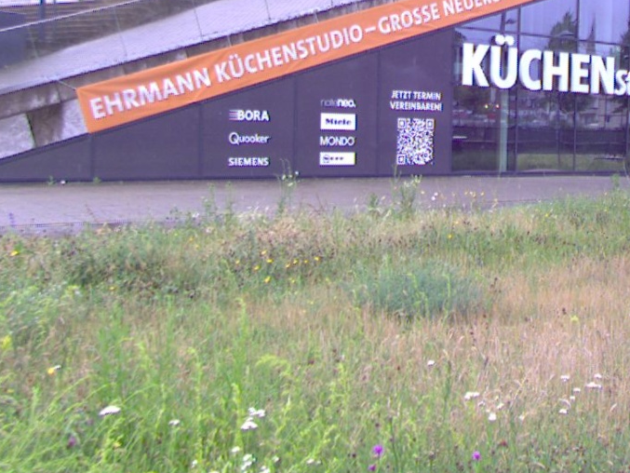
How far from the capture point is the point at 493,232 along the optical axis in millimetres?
8952

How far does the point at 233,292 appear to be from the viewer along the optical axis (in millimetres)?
6453

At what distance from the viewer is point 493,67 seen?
2103cm

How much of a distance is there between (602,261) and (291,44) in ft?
38.0

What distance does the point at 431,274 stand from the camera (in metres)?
6.60

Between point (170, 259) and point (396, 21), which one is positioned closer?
point (170, 259)

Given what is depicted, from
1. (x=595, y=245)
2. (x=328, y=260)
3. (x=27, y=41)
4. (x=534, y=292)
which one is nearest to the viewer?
(x=534, y=292)

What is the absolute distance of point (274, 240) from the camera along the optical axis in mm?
8255

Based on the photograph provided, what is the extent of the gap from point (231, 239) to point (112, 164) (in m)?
9.23

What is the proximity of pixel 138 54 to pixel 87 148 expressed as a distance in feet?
6.29

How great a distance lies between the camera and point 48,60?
18.6 metres

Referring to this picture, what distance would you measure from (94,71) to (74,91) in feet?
1.61

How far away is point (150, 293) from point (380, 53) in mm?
14176

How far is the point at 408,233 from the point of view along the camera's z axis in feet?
28.8

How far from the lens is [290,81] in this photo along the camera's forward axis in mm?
18671

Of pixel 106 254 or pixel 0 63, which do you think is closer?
pixel 106 254

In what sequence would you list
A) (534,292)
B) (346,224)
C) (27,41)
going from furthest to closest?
(27,41) > (346,224) > (534,292)

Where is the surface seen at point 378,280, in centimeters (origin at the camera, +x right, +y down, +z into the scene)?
(43, 28, 623)

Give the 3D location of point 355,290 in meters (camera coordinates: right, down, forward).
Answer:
(0.28, 0.35, 6.38)

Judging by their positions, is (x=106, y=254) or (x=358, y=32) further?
(x=358, y=32)

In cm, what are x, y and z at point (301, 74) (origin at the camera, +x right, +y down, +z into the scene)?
(-24, -319, 1883)

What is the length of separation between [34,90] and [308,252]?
9996 mm

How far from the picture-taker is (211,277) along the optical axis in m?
6.96
